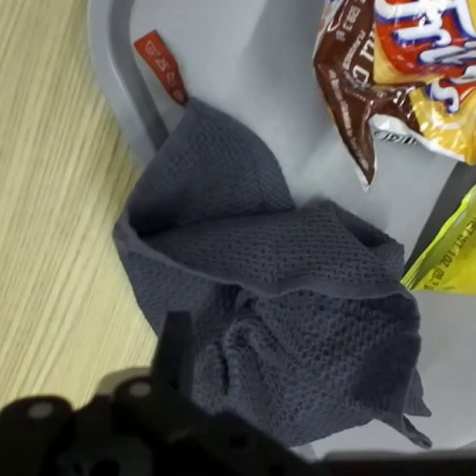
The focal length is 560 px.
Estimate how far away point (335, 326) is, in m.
0.315
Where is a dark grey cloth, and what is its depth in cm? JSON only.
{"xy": [282, 273], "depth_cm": 27.8}
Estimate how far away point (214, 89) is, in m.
0.303
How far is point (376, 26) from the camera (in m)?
0.282
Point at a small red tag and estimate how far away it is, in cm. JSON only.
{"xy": [152, 49], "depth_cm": 28.4}
